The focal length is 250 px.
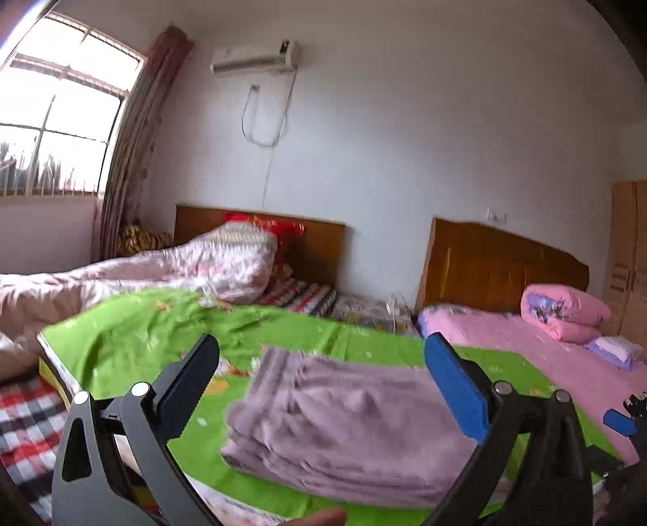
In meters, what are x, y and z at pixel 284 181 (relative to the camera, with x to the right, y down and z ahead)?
(-0.300, -0.658, 1.834)

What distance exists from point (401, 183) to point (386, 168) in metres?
0.155

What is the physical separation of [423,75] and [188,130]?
2.230 m

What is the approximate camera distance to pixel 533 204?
1.499 m

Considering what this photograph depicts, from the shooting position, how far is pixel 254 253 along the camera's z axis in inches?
55.17

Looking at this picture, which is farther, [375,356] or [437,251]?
[437,251]

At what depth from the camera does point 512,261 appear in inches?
57.97

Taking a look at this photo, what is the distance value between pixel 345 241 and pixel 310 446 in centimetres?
166.2

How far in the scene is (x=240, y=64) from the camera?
65.18 inches

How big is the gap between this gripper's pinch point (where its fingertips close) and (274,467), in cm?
16.6

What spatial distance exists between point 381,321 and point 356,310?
17.6 centimetres

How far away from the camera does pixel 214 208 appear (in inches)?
76.45

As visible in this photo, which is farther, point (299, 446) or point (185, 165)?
point (185, 165)

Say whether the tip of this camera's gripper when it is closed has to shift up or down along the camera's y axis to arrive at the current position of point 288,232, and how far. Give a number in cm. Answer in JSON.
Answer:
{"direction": "up", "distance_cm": 27.5}

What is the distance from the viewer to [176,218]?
2035mm

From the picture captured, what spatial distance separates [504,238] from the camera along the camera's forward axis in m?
1.507

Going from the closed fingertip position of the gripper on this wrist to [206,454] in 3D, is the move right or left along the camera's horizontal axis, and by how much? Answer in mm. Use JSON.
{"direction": "left", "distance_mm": 125}

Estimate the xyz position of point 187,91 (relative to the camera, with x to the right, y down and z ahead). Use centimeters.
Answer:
(-144.4, -188.1, 187.9)

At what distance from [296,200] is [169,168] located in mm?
1425

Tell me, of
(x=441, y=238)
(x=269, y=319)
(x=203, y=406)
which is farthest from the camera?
(x=441, y=238)

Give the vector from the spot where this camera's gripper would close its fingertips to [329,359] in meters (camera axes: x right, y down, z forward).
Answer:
(0.010, 0.104, 0.226)

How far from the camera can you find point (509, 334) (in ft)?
3.376

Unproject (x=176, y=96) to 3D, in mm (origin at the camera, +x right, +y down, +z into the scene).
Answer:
(-1598, -1864, 1904)

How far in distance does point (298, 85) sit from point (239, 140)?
702 mm

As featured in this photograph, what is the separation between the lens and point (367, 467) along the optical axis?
176 millimetres

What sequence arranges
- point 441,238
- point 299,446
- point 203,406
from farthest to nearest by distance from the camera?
point 441,238, point 203,406, point 299,446

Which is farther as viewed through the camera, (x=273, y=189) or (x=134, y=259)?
(x=273, y=189)
